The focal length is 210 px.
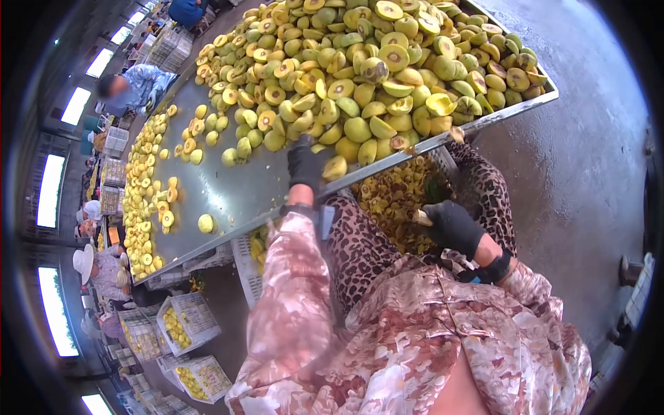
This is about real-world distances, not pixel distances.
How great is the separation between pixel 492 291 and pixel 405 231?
0.441 metres

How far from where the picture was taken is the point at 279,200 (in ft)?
1.814

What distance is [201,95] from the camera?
911 mm

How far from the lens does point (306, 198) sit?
40.0cm

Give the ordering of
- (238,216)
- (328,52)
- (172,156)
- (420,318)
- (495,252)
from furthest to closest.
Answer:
(172,156)
(238,216)
(328,52)
(495,252)
(420,318)

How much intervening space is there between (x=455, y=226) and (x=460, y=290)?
4.56 inches

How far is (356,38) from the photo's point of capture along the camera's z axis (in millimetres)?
404

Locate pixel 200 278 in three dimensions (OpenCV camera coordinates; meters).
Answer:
(-0.898, 0.488, 1.123)

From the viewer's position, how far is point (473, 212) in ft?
1.376

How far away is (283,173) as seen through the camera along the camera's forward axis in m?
0.553

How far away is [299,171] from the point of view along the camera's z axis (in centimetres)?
42.4

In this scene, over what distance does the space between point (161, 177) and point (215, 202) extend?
53.9 cm

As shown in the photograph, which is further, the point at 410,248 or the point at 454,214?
the point at 410,248

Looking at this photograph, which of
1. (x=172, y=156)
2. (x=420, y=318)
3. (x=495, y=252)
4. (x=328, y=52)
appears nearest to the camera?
(x=420, y=318)

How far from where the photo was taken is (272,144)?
0.555 meters

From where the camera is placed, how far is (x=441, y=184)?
0.658 metres

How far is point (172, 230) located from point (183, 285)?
0.701 meters

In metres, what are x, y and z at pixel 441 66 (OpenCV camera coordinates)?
(0.236, -0.314, 0.365)

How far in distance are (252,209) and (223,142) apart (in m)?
0.336

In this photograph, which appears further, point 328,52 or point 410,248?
point 410,248

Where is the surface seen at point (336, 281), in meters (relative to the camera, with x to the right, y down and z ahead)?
(-0.001, 0.179, 0.472)

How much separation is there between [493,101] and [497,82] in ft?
0.178
